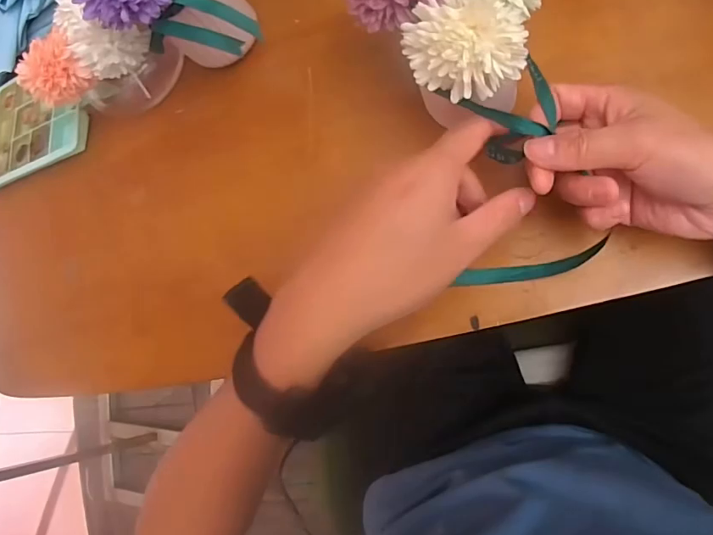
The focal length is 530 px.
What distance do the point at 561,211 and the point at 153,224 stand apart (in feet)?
1.01

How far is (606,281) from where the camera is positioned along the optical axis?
0.31 m

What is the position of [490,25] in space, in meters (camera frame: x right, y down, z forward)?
(0.063, -0.117, 0.226)

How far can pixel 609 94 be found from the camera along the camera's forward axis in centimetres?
25.7

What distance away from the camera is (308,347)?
25.7 cm

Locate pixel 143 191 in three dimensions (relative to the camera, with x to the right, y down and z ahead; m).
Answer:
(-0.179, -0.066, 0.413)

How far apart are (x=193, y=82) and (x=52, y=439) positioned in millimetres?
1253

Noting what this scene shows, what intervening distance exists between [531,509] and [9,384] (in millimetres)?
503

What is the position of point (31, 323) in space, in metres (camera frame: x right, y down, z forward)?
(-0.313, 0.048, 0.431)

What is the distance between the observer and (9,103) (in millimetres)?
458

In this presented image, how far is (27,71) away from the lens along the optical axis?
0.32 meters

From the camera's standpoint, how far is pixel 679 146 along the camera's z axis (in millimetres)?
219

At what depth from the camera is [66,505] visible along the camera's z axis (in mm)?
1196

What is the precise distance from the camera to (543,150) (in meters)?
0.25

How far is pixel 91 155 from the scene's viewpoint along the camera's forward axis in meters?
0.44
